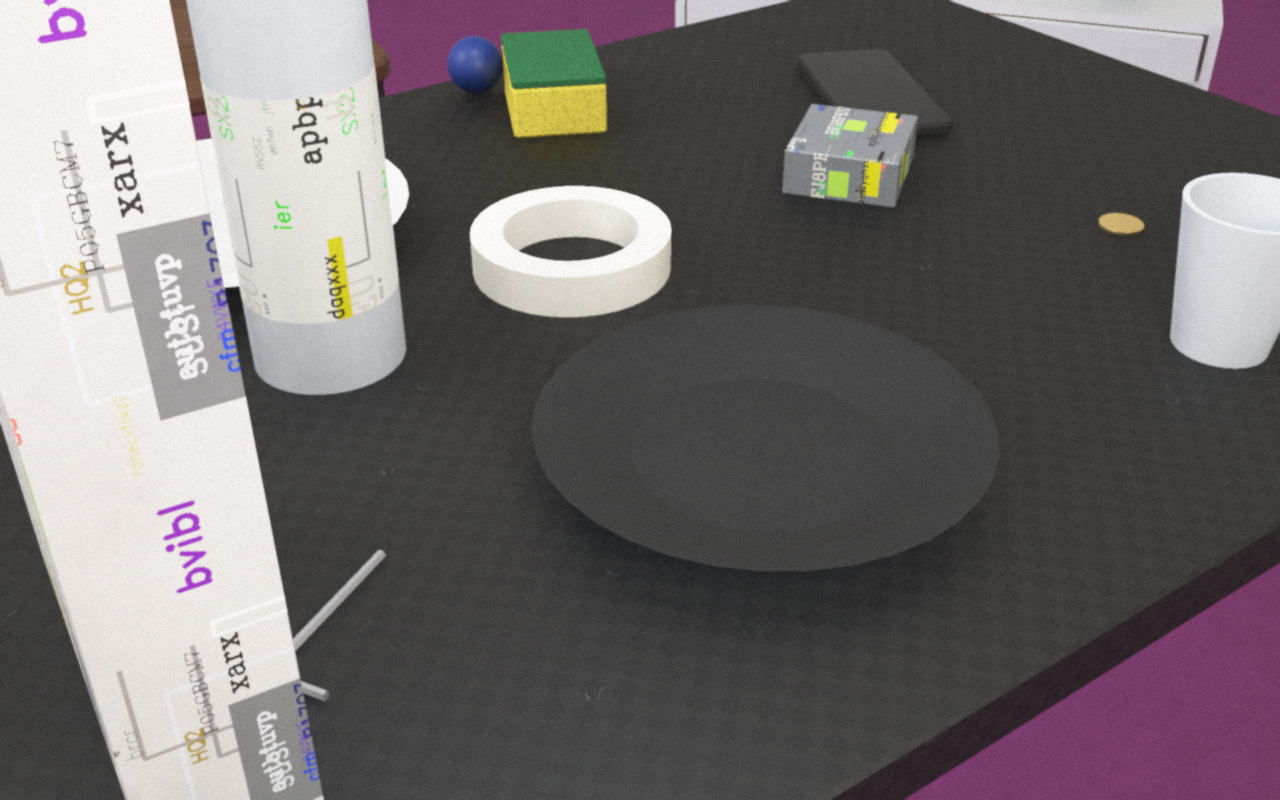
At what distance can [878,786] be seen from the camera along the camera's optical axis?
0.480 m

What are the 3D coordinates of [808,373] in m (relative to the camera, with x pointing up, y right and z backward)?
(0.013, 0.082, -0.670)

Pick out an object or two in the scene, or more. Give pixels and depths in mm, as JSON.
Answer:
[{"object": "ball", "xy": [475, 64], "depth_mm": 969}, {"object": "phone", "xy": [873, 86], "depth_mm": 984}]

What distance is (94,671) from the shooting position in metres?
0.378

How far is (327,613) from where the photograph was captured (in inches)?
21.03

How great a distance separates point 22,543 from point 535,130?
465 mm

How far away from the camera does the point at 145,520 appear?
0.363 metres

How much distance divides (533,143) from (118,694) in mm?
597

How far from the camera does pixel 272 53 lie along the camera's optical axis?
0.573 metres

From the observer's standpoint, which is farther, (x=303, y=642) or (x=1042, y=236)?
(x=1042, y=236)

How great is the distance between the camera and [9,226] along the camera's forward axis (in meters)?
0.308

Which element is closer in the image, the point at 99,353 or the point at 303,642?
the point at 99,353

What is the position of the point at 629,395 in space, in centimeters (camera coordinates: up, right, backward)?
(0.2, -0.5, -65.1)

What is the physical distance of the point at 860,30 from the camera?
1.109 m

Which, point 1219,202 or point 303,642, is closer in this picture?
point 303,642

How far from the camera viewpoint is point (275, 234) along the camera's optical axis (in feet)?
2.034

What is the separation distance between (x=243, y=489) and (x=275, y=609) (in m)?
0.045

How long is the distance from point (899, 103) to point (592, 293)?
1.135ft
